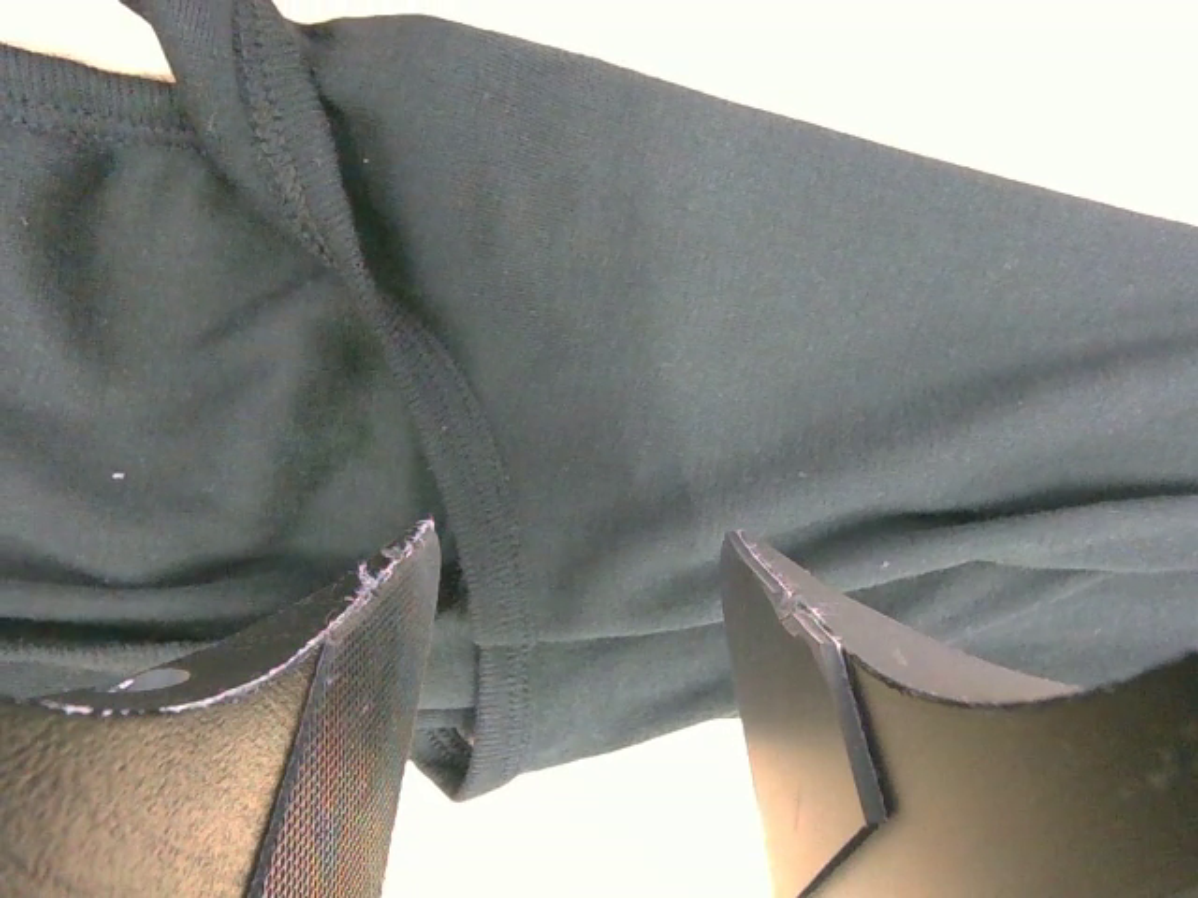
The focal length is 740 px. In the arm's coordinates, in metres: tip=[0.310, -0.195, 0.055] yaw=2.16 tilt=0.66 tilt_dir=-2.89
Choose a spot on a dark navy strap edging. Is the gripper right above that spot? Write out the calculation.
Dark navy strap edging: pixel (248, 88)
Spot straight below the gripper: (543, 482)
Gap right in the picture ~ -0.060 m
Gap up in the picture ~ 0.088 m
Picture right, in the arm's axes = (cos(yaw), sin(yaw)) = (cos(2.16), sin(2.16)) = (-0.556, 0.831)
Picture up, in the arm's axes = (-sin(yaw), cos(yaw)) = (-0.831, -0.556)
Move = gap right * picture right + gap up * picture up = -0.060 * (-0.556, 0.831) + 0.088 * (-0.831, -0.556) = (-0.040, -0.099) m
New position = tip + move = (0.310, -0.195) + (-0.040, -0.099) = (0.270, -0.294) m
Length of the move = sqrt((-0.040)**2 + (-0.099)**2) = 0.107 m
Lined up (within 0.02 m)? 0.107 >= 0.02, so no
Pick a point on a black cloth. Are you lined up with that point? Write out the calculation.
Black cloth: pixel (367, 279)
Spot straight below the gripper: (543, 482)
Gap right in the picture ~ -0.039 m
Gap up in the picture ~ 0.051 m
Picture right, in the arm's axes = (cos(yaw), sin(yaw)) = (cos(2.16), sin(2.16)) = (-0.556, 0.831)
Picture up, in the arm's axes = (-sin(yaw), cos(yaw)) = (-0.831, -0.556)
Move = gap right * picture right + gap up * picture up = -0.039 * (-0.556, 0.831) + 0.051 * (-0.831, -0.556) = (-0.021, -0.061) m
New position = tip + move = (0.310, -0.195) + (-0.021, -0.061) = (0.289, -0.256) m
Length of the move = sqrt((-0.021)**2 + (-0.061)**2) = 0.065 m
Lined up (within 0.02 m)? 0.065 >= 0.02, so no
